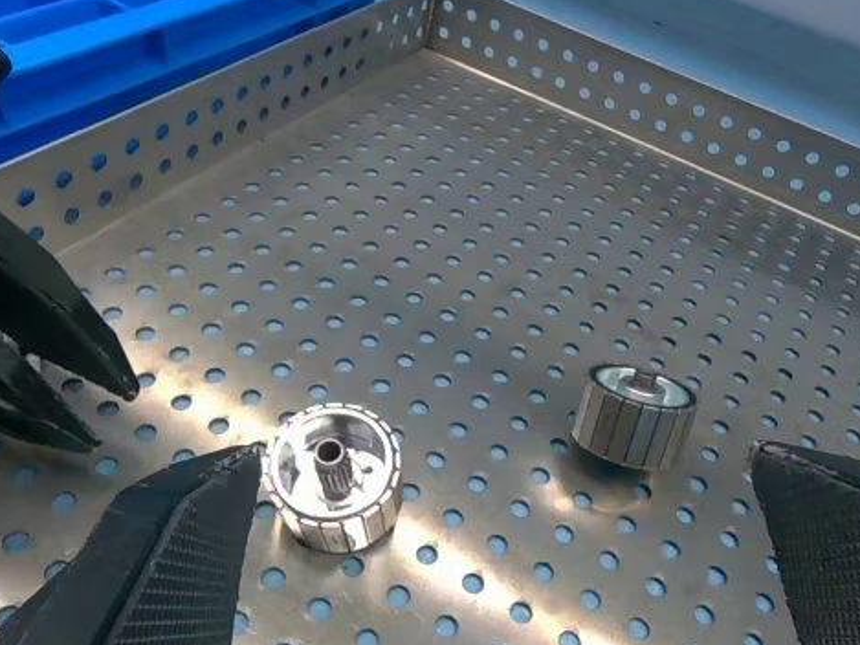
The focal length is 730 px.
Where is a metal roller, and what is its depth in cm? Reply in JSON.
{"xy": [635, 418], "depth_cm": 22.2}
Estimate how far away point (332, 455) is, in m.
0.20
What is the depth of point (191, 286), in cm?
27.3
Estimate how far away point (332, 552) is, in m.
0.21
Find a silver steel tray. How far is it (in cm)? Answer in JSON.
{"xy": [442, 204], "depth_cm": 34.0}
